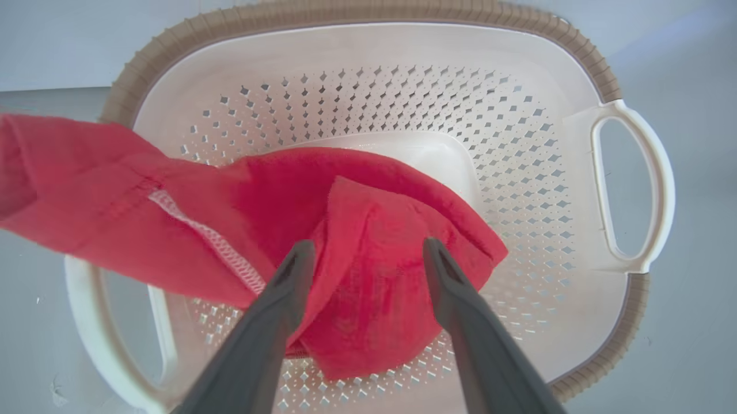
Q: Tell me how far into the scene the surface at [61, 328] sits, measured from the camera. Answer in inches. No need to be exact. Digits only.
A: 9
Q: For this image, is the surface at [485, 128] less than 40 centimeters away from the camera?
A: yes
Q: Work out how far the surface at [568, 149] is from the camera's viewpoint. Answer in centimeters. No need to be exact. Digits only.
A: 18
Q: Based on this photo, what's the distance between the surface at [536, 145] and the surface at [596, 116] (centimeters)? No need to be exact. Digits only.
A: 4
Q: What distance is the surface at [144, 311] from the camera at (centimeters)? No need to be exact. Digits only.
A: 24
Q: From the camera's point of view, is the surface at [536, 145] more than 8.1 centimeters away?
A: yes
